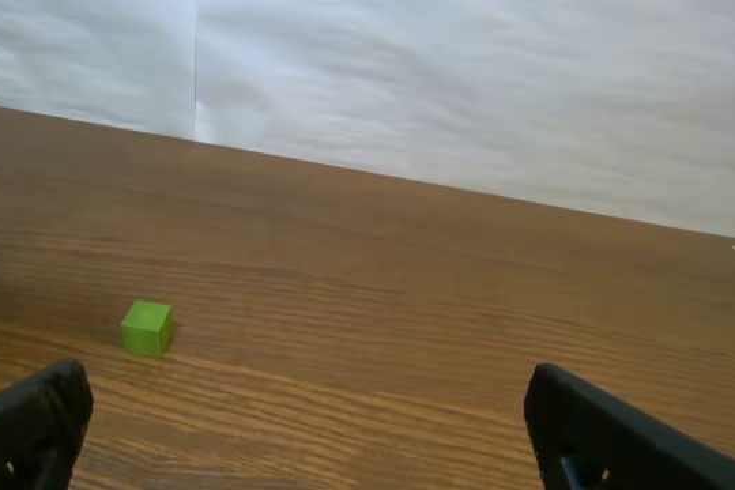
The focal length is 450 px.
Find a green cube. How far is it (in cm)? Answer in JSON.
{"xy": [146, 324], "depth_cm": 30.6}
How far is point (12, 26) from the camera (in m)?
0.59
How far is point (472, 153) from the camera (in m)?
0.61
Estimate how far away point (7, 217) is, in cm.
42.8
